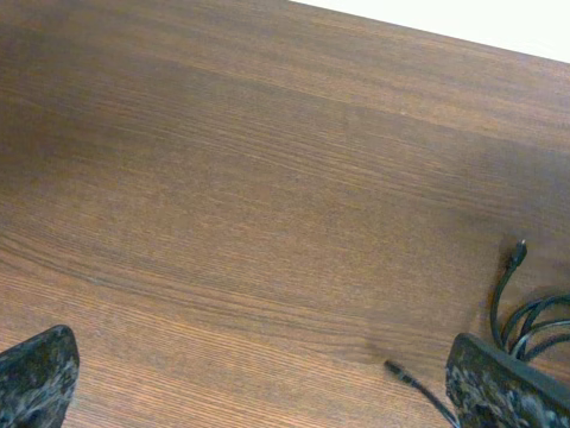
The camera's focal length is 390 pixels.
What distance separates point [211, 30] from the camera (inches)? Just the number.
18.8
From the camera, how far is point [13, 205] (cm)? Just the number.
36.4
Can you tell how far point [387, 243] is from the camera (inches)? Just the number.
15.1
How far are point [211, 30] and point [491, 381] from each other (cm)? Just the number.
49.6
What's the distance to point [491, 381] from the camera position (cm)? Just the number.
8.0
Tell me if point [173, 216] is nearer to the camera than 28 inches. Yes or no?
Yes
